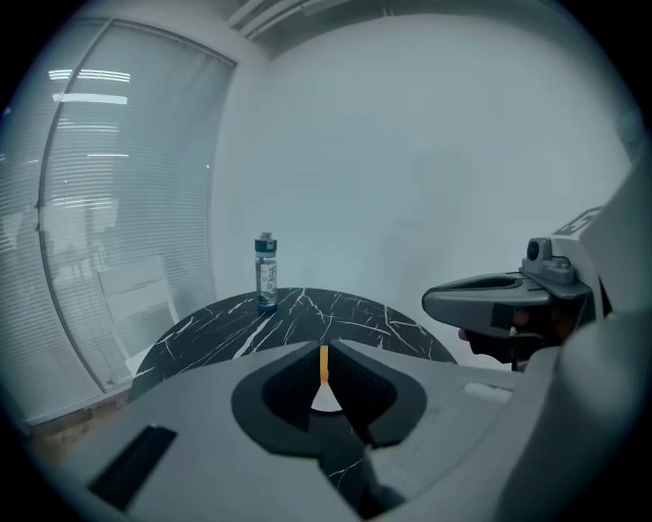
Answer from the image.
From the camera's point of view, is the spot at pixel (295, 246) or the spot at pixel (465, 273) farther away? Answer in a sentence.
Depth comparison of the spot at pixel (465, 273) and the spot at pixel (295, 246): the farther is the spot at pixel (295, 246).

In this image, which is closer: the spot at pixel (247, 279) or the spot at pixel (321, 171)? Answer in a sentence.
Comparing the spot at pixel (247, 279) with the spot at pixel (321, 171), the nearer to the camera is the spot at pixel (321, 171).

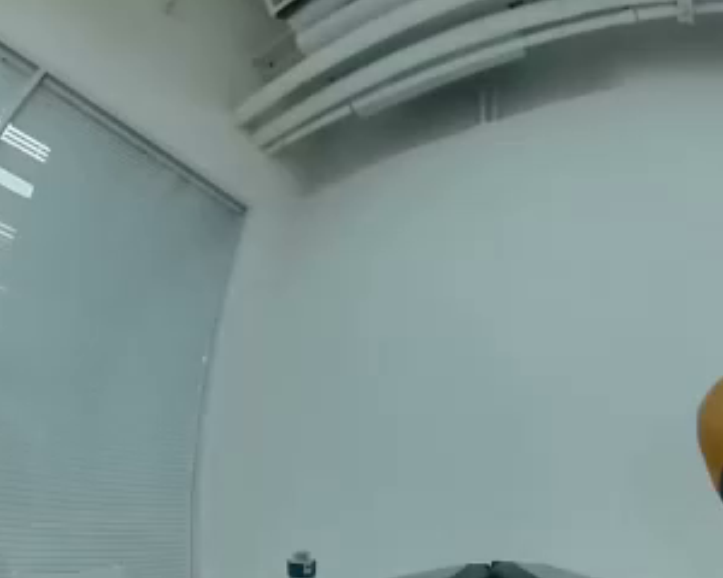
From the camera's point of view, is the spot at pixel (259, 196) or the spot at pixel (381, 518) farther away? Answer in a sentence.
Depth comparison of the spot at pixel (381, 518) and the spot at pixel (259, 196): the farther is the spot at pixel (259, 196).

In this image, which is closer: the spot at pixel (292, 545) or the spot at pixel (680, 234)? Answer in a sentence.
Comparing the spot at pixel (292, 545) with the spot at pixel (680, 234), the nearer to the camera is the spot at pixel (680, 234).

